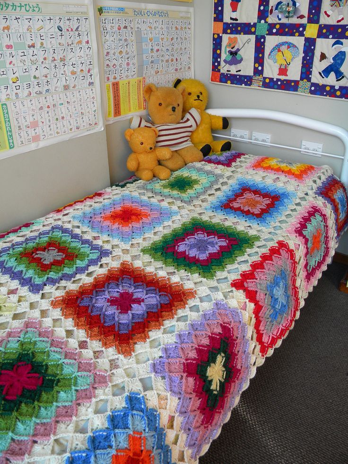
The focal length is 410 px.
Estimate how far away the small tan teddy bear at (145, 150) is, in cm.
195.9
